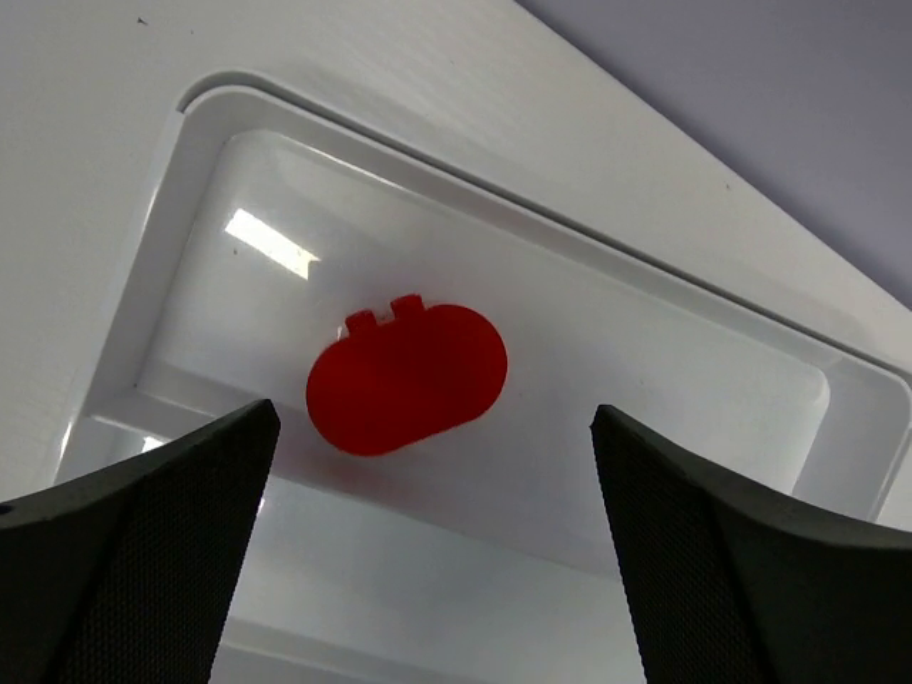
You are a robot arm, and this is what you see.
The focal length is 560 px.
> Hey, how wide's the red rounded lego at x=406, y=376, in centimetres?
3.8 centimetres.
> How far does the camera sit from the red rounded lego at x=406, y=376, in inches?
6.7 inches.
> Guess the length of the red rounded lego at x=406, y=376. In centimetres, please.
6.2 centimetres.
